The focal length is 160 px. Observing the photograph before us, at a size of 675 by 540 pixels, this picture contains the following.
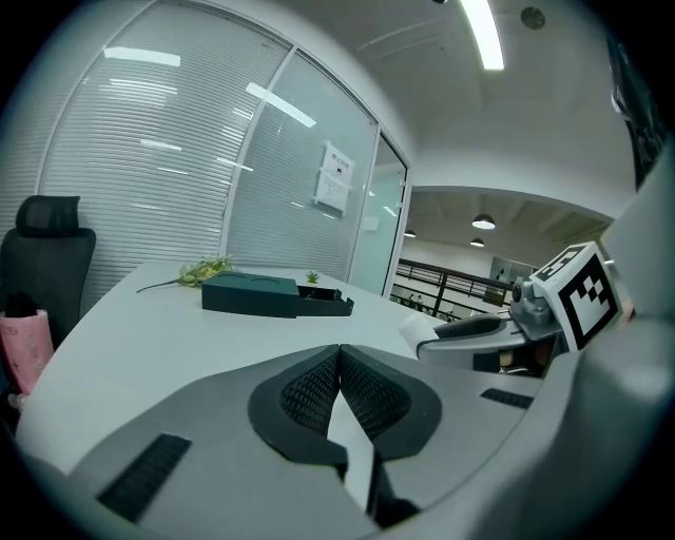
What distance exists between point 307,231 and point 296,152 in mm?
558

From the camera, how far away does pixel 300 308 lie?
1.395 feet

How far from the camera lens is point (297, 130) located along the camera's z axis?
862 mm

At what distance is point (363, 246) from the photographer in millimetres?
1771

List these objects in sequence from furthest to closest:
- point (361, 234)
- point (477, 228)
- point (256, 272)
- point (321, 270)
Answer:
1. point (477, 228)
2. point (361, 234)
3. point (321, 270)
4. point (256, 272)

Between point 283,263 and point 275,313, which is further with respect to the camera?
point 283,263

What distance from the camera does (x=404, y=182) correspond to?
2191mm

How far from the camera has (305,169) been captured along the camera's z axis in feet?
3.250

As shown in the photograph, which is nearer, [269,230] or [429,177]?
[269,230]

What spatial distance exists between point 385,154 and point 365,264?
142.4 centimetres

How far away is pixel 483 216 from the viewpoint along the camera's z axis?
105.03 inches

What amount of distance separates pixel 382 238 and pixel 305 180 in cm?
134.8

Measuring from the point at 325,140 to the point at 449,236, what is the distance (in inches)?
138.69

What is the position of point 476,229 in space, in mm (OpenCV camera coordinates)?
(3150, -911, 2909)

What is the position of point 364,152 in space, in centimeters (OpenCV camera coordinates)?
(26.2, -115.9, 136.1)

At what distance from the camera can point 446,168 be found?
1956 mm

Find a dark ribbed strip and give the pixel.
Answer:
(148, 476)

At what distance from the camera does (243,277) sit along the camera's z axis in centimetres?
42.6
